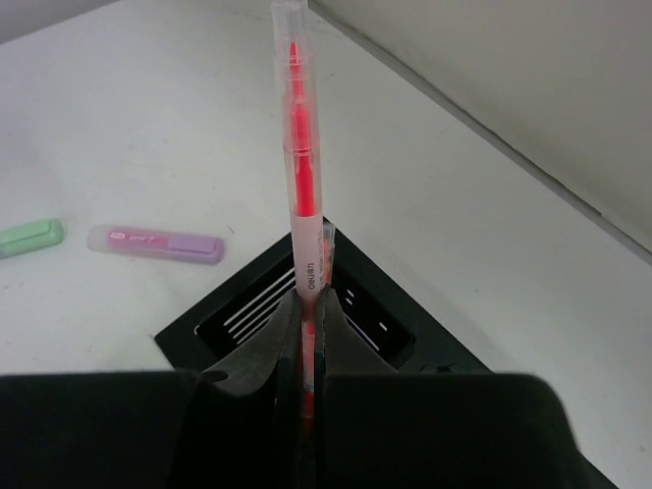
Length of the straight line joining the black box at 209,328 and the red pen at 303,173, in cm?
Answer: roughly 12 centimetres
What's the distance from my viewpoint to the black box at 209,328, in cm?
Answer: roughly 20 centimetres
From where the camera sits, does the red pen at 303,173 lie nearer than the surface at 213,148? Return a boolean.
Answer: true
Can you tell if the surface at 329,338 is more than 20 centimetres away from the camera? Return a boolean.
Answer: false
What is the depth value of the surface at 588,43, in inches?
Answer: roughly 13 inches
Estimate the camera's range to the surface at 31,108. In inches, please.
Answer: roughly 17 inches
